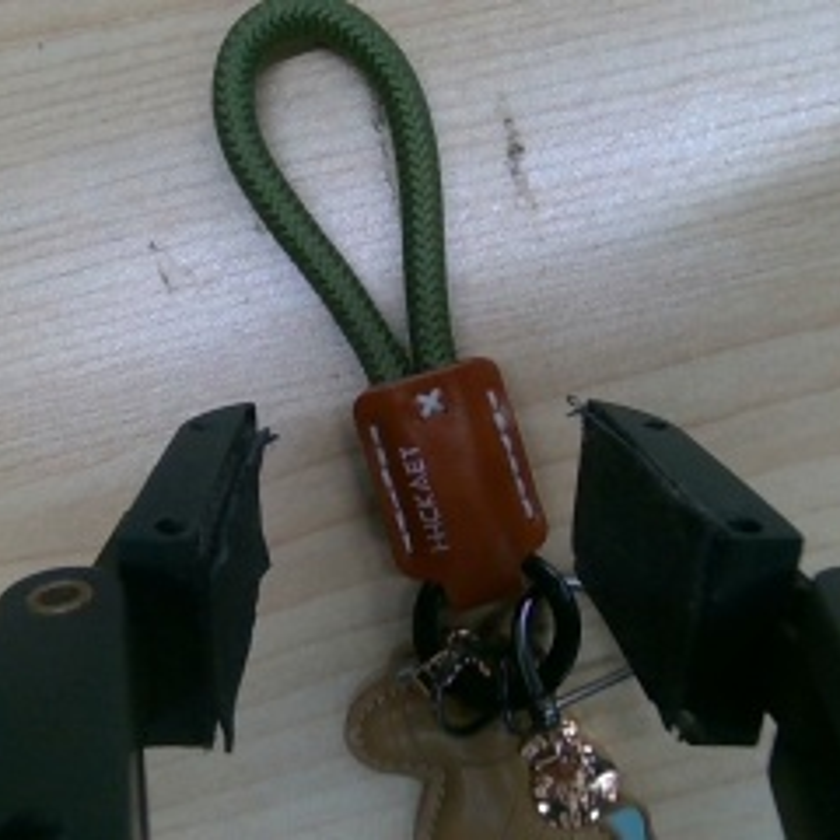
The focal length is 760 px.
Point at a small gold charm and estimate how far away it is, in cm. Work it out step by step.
Pixel: (572, 775)
Opposite edges: (535, 802), (594, 753)
Span in the image = √((594 - 535)² + (802 - 753)²) = 77 px
Actual span ≈ 1.3 cm
Distance = focal length · actual span / span in the image = 760 · 1.3 / 77 = 12.8 cm
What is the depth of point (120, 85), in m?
0.130
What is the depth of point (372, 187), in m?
0.128
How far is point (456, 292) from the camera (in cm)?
12.9
